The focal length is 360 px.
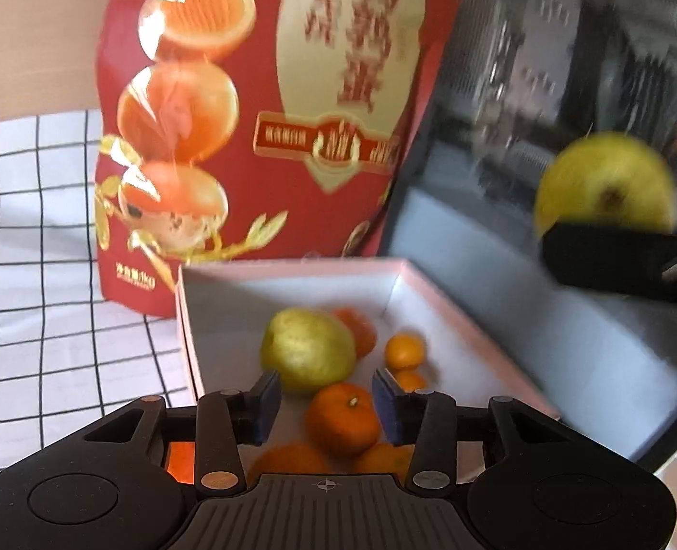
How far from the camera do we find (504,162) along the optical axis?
311mm

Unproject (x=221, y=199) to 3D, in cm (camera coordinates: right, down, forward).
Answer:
(-7.9, -5.2, 23.4)

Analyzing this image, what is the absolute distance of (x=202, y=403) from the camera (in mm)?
87

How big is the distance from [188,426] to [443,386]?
0.784 ft

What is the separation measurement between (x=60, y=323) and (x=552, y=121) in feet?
1.40

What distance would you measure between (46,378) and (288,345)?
0.597ft

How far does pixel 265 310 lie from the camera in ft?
0.90

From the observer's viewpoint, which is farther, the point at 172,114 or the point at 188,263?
the point at 188,263

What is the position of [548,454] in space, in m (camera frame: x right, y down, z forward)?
(0.047, 0.038, 0.061)

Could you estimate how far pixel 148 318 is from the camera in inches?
10.64

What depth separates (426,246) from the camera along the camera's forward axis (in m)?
0.34

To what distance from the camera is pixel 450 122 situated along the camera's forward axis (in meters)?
0.34

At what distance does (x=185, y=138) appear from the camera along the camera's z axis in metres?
0.21

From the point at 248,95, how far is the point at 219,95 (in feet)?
0.06

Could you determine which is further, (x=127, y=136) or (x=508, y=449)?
(x=127, y=136)

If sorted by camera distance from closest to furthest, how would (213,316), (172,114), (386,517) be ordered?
1. (386,517)
2. (172,114)
3. (213,316)

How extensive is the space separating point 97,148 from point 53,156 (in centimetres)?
4.2

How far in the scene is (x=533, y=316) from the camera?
248 mm

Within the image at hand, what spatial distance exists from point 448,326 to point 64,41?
0.40 meters

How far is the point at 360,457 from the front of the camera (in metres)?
0.19

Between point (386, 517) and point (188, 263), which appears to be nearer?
point (386, 517)

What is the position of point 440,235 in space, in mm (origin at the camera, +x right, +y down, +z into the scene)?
(93, -37, 320)

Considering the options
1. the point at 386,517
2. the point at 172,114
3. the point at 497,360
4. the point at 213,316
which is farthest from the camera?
the point at 213,316
